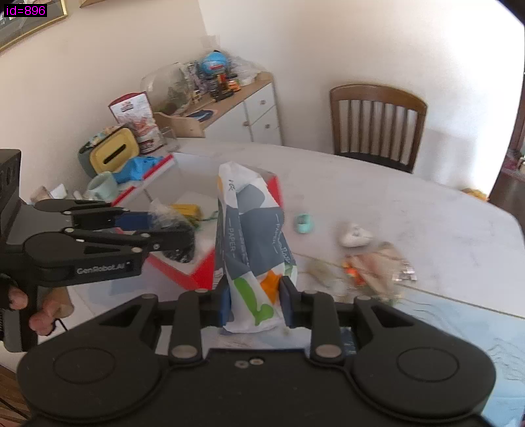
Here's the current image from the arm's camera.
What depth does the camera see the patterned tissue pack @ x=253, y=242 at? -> ~0.144 m
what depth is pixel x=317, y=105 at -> ~1.121 m
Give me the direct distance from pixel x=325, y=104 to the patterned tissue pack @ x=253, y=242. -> ~1.188 m
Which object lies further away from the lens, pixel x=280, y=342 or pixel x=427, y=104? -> pixel x=427, y=104
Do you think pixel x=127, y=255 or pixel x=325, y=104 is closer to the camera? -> pixel x=127, y=255
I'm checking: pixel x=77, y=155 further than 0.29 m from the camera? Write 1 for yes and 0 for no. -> 1
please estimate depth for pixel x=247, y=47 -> ~1.029 m
